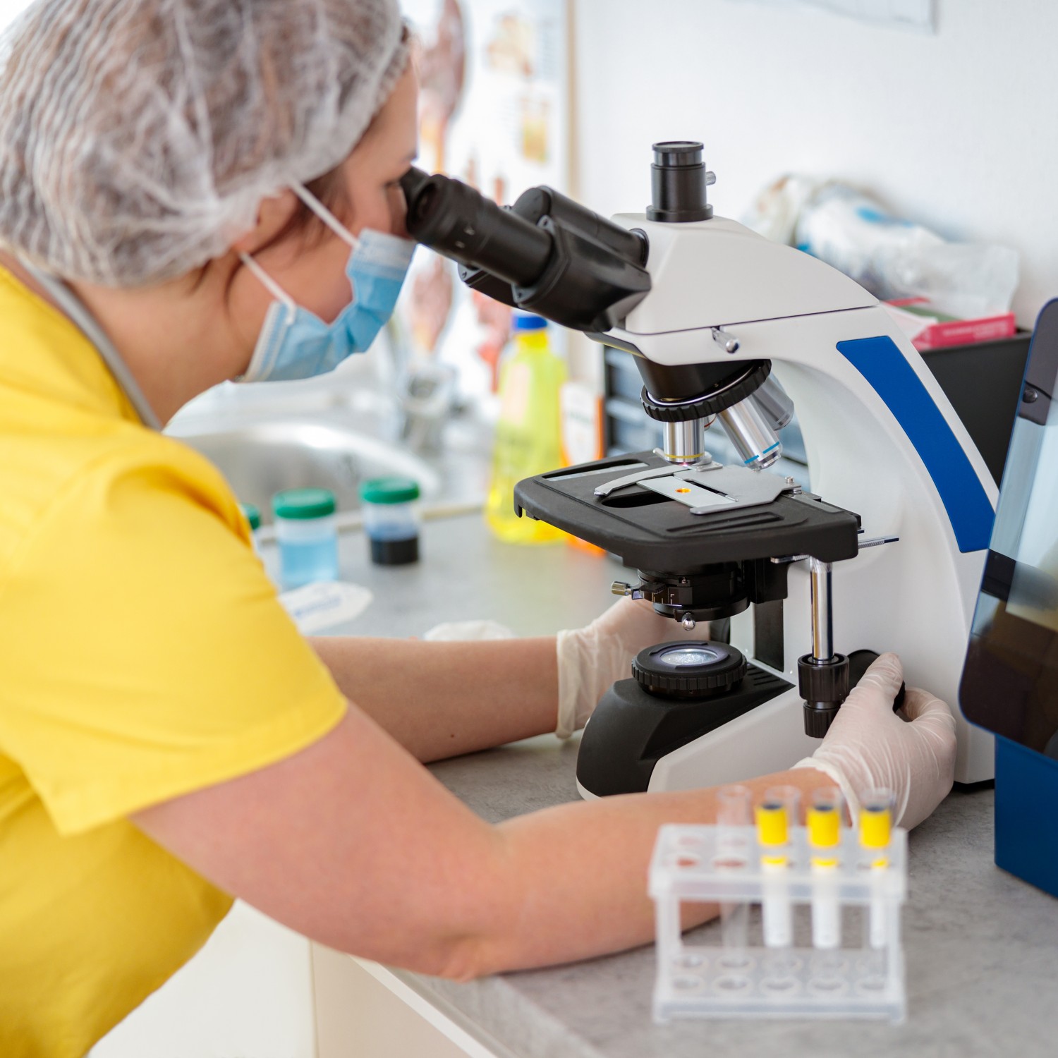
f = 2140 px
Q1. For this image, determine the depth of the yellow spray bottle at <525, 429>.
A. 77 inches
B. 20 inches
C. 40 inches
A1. A. 77 inches

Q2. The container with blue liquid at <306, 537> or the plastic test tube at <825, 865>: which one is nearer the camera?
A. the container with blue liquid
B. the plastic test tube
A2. B. the plastic test tube

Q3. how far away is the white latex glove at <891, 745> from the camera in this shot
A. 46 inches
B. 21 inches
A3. A. 46 inches

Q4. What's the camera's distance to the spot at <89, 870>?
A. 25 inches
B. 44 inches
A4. B. 44 inches

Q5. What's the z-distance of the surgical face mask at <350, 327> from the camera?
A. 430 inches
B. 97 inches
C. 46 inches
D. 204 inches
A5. C. 46 inches

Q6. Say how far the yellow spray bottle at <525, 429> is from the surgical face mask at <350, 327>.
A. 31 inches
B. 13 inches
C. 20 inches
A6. A. 31 inches

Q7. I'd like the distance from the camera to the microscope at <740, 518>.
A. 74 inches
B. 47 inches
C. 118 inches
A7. B. 47 inches

